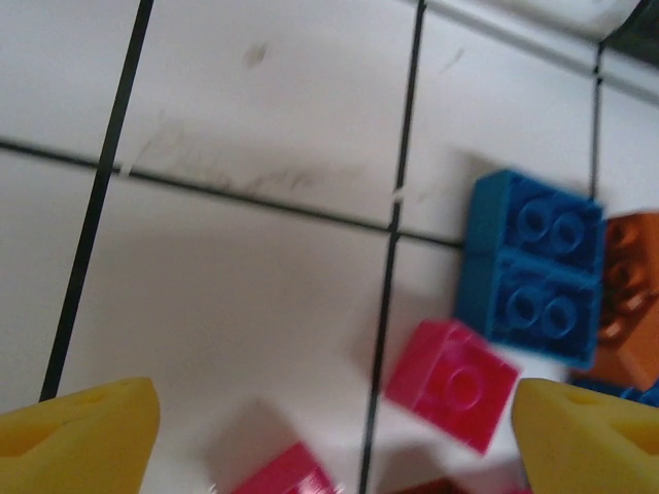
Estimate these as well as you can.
Query: What's the along-axis gap between the gripper tips and the pink brick @ (453,384)?
Result: approximately 3.0 centimeters
Query: how much to nudge the hand left or right for the pink brick @ (453,384)
Result: 3.9 centimeters to the right
Query: From the wrist camera view, is the blue brick @ (535,268) on the gripper's left side?
Result: nope
Query: how far ahead of the gripper tips is the blue brick @ (535,268) along its axis
Result: approximately 5.7 centimeters
Query: In the wrist camera, up or down from the end effector centerline, how far is the blue brick @ (535,268)?
Result: 0.3 centimeters up
